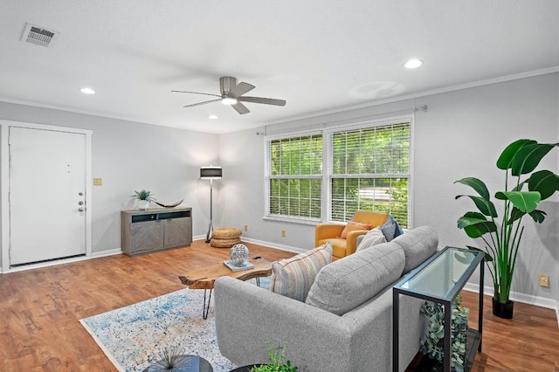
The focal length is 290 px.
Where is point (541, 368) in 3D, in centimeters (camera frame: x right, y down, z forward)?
(184, 129, 207)

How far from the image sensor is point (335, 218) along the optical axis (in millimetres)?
4922

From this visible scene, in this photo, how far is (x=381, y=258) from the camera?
1.72 meters

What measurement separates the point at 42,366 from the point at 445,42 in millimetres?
4001

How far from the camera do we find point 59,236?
4746mm

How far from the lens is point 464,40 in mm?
2471

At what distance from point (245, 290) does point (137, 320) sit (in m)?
1.64

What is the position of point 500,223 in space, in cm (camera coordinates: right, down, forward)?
(253, 44, 337)

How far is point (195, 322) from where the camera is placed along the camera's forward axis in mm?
2713

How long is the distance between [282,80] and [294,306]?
2.71 meters

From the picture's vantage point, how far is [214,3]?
1.96 m

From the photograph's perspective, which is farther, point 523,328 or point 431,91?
point 431,91

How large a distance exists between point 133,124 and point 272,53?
3.90 m

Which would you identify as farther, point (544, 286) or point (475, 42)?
point (544, 286)

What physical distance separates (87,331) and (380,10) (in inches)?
137

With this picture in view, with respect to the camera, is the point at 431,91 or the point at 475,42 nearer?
the point at 475,42

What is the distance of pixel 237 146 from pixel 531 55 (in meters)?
4.98

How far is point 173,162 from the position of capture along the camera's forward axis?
242 inches

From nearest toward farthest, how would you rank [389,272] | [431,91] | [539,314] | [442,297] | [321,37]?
1. [442,297]
2. [389,272]
3. [321,37]
4. [539,314]
5. [431,91]

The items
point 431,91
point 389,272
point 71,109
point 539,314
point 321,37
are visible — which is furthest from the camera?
point 71,109

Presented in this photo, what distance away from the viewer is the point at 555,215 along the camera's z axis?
3023mm

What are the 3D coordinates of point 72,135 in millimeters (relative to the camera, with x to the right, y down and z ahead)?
(-3422, -828, 4852)

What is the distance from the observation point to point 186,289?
3533 millimetres
